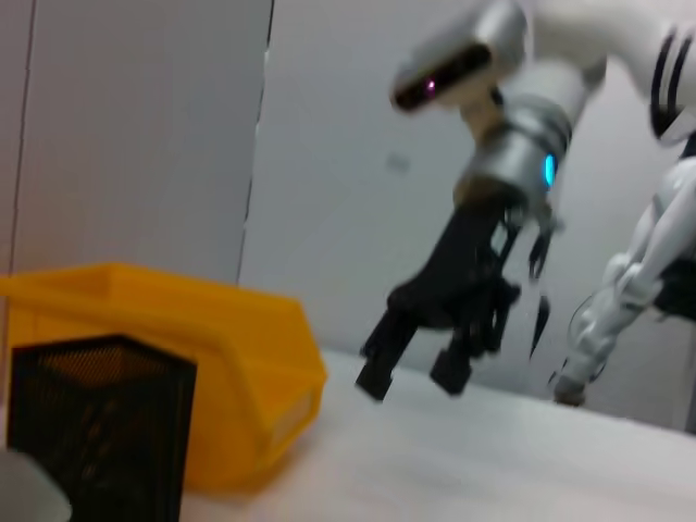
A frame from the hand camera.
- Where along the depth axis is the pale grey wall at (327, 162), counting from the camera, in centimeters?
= 88.3
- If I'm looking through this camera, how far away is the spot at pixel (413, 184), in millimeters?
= 860
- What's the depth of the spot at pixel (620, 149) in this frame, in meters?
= 2.431
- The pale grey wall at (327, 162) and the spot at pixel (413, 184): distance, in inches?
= 4.7
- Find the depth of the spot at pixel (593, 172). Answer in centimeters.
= 246.0
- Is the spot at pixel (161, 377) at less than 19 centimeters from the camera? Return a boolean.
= false
